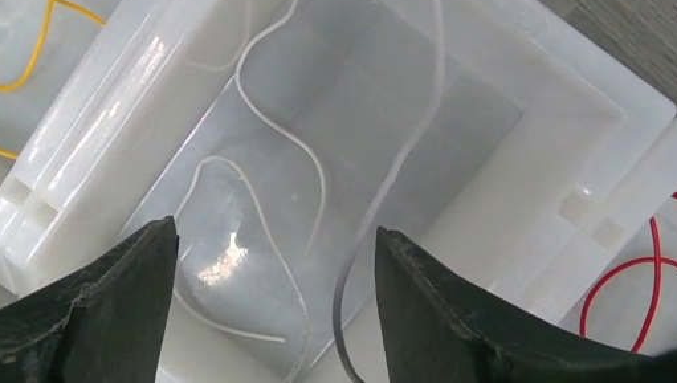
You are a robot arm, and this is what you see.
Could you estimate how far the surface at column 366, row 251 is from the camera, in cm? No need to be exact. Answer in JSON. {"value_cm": 23}
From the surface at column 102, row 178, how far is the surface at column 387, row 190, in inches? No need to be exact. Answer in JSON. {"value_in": 4}
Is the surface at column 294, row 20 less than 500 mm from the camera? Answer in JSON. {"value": true}
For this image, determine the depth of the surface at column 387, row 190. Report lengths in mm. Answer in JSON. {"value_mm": 229}
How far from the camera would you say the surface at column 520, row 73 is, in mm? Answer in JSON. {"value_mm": 168}
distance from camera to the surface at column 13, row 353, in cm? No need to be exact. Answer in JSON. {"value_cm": 6}
